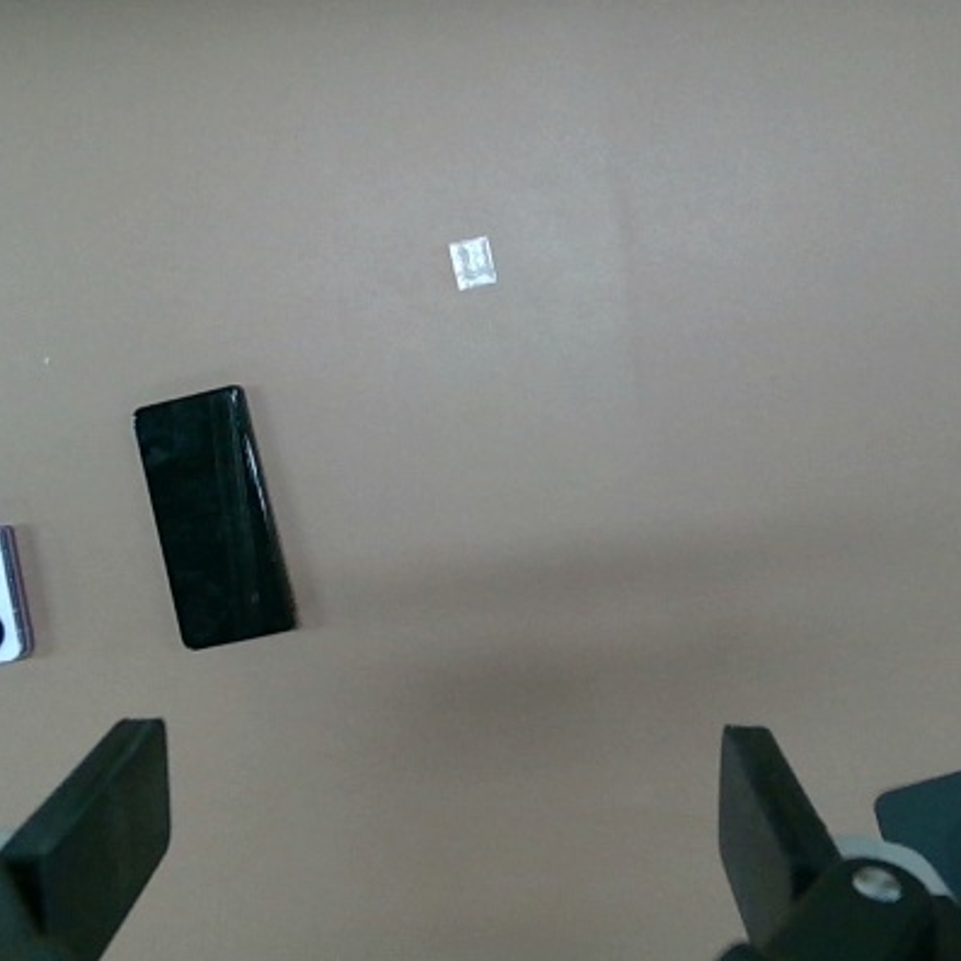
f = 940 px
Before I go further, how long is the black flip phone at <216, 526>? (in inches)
6.1 in.

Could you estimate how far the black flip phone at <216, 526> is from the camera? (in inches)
23.1 in.

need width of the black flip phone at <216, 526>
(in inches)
2.9 in.

